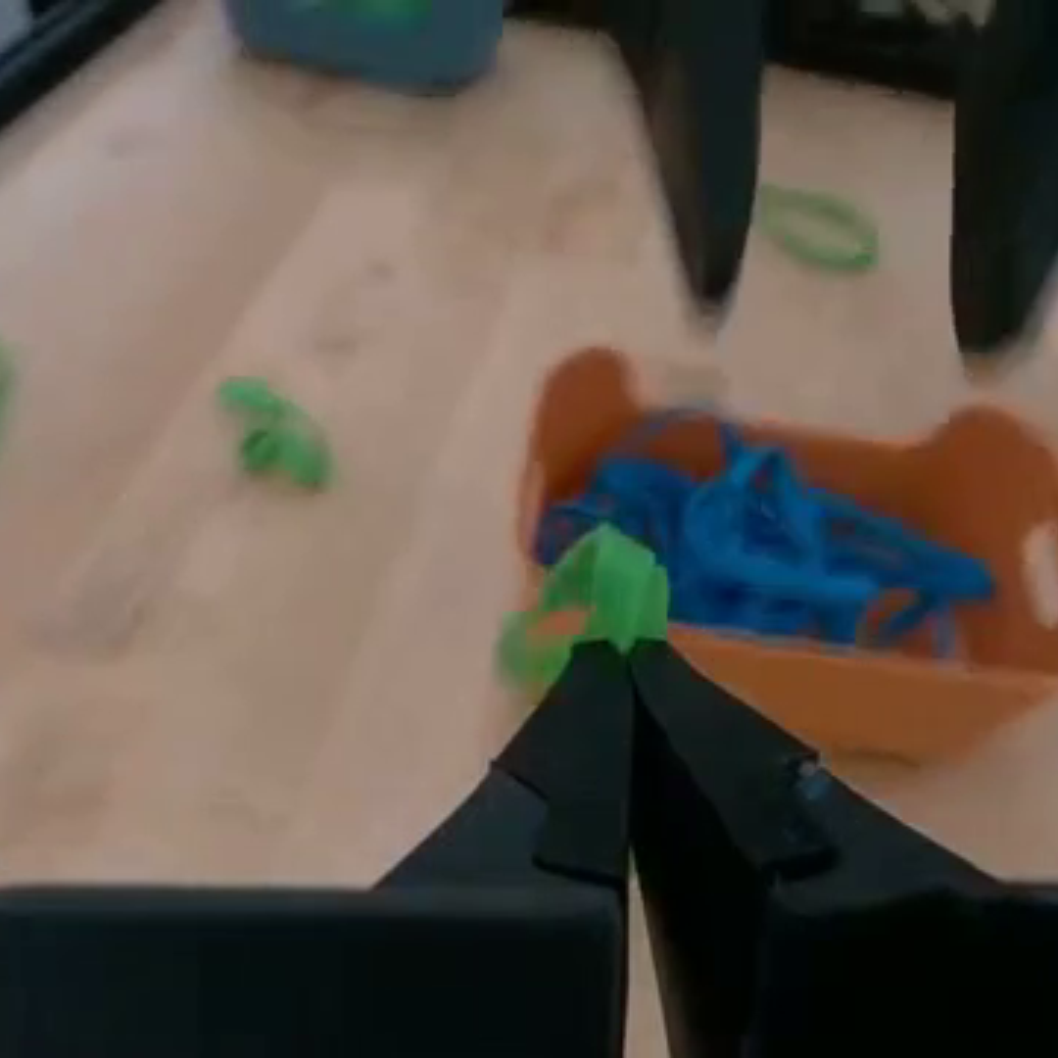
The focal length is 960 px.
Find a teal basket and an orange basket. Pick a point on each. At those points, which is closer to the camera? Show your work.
Teal basket: pixel (418, 45), depth ≈ 47.2 cm
Orange basket: pixel (974, 486), depth ≈ 29.5 cm
Comparison: 29.5 < 47.2
Closer: orange basket
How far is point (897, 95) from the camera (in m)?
0.546
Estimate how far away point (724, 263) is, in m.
0.120
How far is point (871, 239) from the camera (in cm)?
44.6
